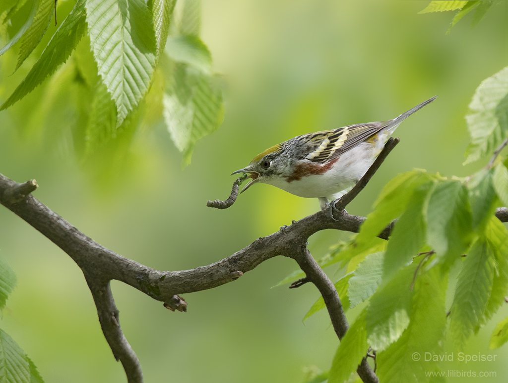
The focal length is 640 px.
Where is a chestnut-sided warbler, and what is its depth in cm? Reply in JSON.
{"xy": [323, 160], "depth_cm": 34.9}
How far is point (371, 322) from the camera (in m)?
0.212
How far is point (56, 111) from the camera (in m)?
0.316
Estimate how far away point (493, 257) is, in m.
0.211
